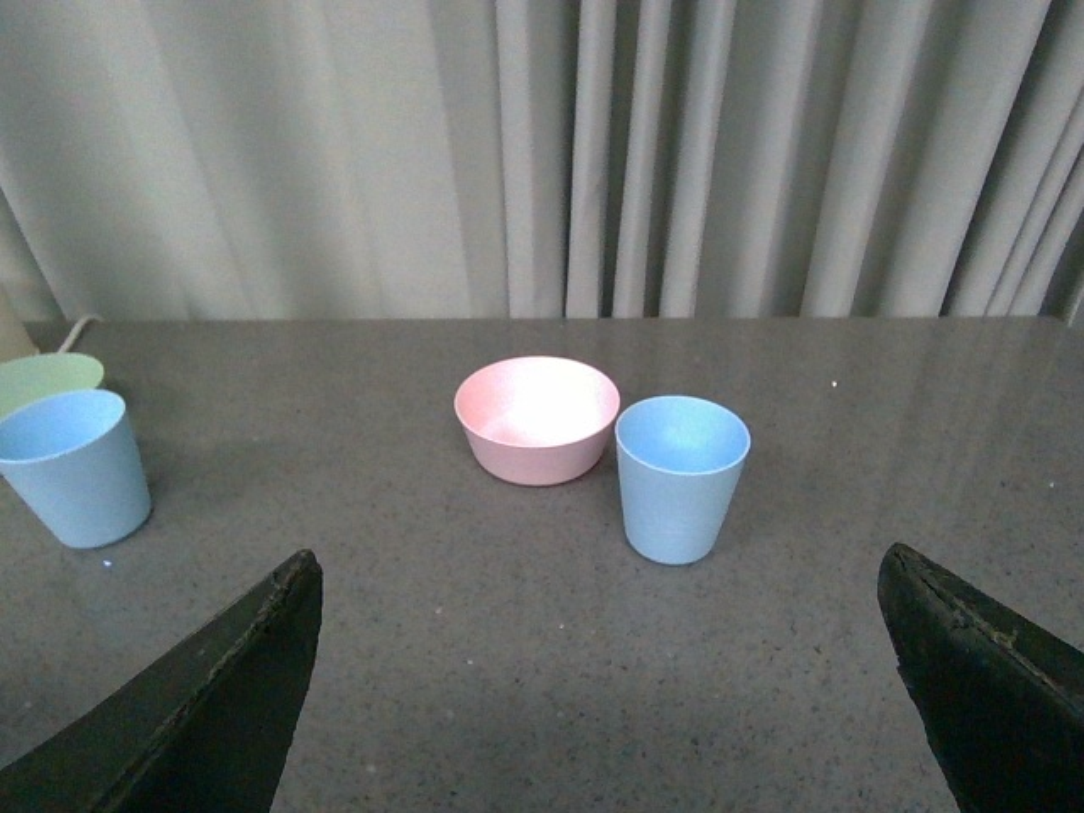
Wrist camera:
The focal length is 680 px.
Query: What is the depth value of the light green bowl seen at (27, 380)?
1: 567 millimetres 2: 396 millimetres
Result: 1
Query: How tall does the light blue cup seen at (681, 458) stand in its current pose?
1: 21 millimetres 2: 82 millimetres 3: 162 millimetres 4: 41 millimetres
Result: 2
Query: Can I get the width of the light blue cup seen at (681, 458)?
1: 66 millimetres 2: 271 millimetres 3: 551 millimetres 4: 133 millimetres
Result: 1
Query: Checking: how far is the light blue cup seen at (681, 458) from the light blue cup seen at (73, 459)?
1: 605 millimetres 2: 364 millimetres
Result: 2
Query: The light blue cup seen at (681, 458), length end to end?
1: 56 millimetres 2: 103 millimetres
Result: 2
